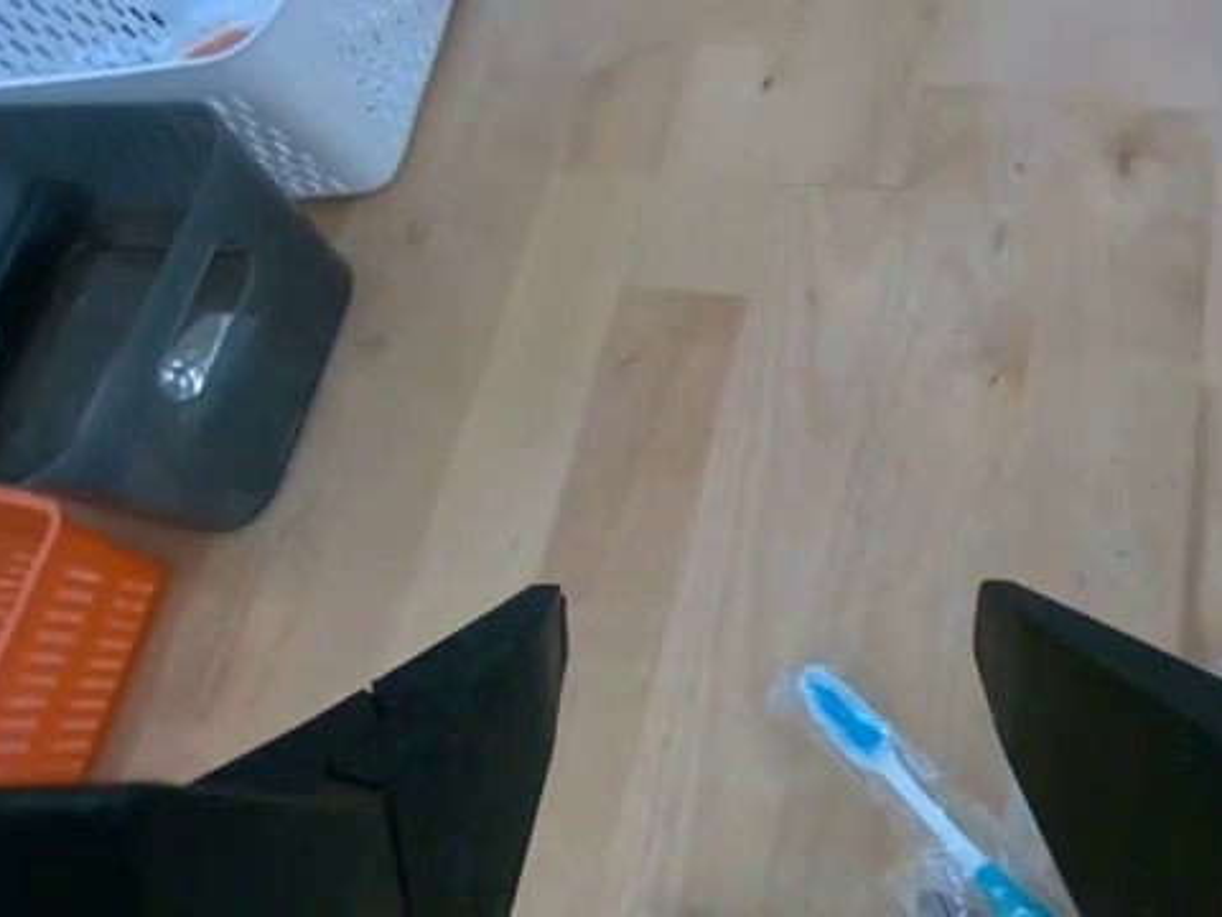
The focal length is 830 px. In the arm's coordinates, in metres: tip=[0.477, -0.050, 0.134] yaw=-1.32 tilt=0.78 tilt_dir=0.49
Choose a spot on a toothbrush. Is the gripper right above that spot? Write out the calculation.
Toothbrush: at (854, 727)
Going straight down, the gripper lands at: (833, 715)
Offset right in the image ≈ 0.006 m
Offset up in the image ≈ -0.002 m
Image right, in the arm's axes = (cos(yaw), sin(yaw)) = (cos(-1.32), sin(-1.32)) = (0.248, -0.969)
Image up, in the arm's axes = (-sin(yaw), cos(yaw)) = (0.969, 0.248)
Move = offset right × image right + offset up × image up = 0.006 × (0.248, -0.969) + (-0.002) × (0.969, 0.248) = (0.000, -0.006) m
New position = tip + move = (0.477, -0.050) + (0.000, -0.006) = (0.477, -0.056) m
Distance to move = √(0.000² + (-0.006)²) = 0.006 m
Lined up (within 0.02 m)? 0.006 < 0.02, so yes
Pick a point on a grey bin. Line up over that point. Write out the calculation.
Grey bin: at (141, 411)
Going straight down, the gripper lands at: (833, 715)
Offset right in the image ≈ -0.200 m
Offset up in the image ≈ 0.089 m
Image right, in the arm's axes = (cos(yaw), sin(yaw)) = (cos(-1.32), sin(-1.32)) = (0.248, -0.969)
Image up, in the arm's axes = (-sin(yaw), cos(yaw)) = (0.969, 0.248)
Move = offset right × image right + offset up × image up = -0.200 × (0.248, -0.969) + 0.089 × (0.969, 0.248) = (0.037, 0.216) m
New position = tip + move = (0.477, -0.050) + (0.037, 0.216) = (0.514, 0.166) m
Distance to move = √(0.037² + 0.216²) = 0.219 m
Lined up before the move (within 0.02 m)? 0.219 ≥ 0.02, so no
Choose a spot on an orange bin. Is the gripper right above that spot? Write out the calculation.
Orange bin: at (29, 661)
Going straight down, the gripper lands at: (833, 715)
Offset right in the image ≈ -0.251 m
Offset up in the image ≈ 0.021 m
Image right, in the arm's axes = (cos(yaw), sin(yaw)) = (cos(-1.32), sin(-1.32)) = (0.248, -0.969)
Image up, in the arm's axes = (-sin(yaw), cos(yaw)) = (0.969, 0.248)
Move = offset right × image right + offset up × image up = -0.251 × (0.248, -0.969) + 0.021 × (0.969, 0.248) = (-0.042, 0.248) m
New position = tip + move = (0.477, -0.050) + (-0.042, 0.248) = (0.435, 0.198) m
Distance to move = √((-0.042)² + 0.248²) = 0.252 m
Lined up (within 0.02 m)? 0.252 ≥ 0.02, so no
